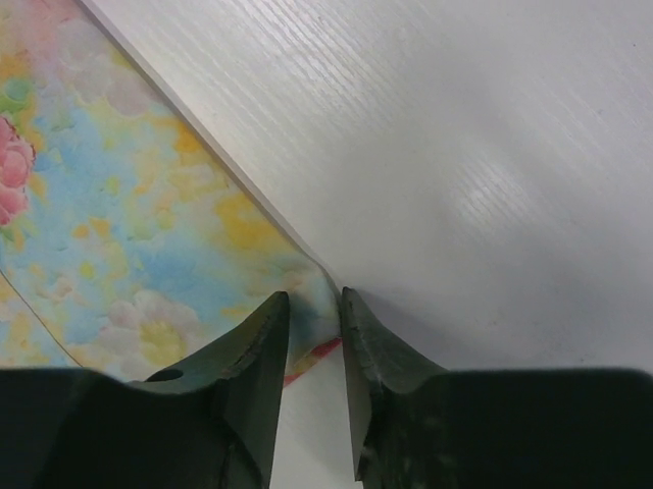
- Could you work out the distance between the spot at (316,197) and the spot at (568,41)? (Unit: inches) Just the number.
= 3.6
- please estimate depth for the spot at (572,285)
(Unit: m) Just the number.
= 0.130
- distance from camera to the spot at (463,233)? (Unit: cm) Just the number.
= 13.5
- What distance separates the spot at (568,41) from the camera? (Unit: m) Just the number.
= 0.119
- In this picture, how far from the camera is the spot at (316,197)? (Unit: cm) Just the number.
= 14.5
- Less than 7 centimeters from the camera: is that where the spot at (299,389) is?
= No.
